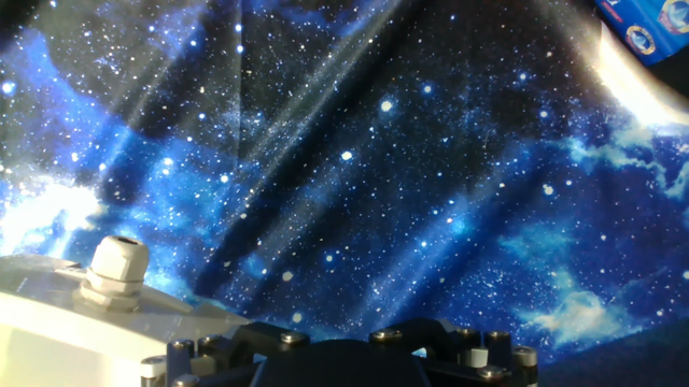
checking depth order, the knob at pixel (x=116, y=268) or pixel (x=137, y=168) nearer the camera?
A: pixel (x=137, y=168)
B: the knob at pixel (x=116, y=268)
B: the knob at pixel (x=116, y=268)
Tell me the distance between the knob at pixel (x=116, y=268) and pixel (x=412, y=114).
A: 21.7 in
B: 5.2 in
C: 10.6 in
C: 10.6 in
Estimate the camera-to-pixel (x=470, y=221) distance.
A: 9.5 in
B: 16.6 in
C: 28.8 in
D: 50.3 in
B: 16.6 in
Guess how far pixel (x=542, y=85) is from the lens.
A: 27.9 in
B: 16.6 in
B: 16.6 in
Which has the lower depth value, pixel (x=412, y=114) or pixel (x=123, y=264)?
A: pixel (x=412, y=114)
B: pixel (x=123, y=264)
B: pixel (x=123, y=264)
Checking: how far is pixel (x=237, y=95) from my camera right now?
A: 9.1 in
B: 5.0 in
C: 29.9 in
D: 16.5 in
D: 16.5 in
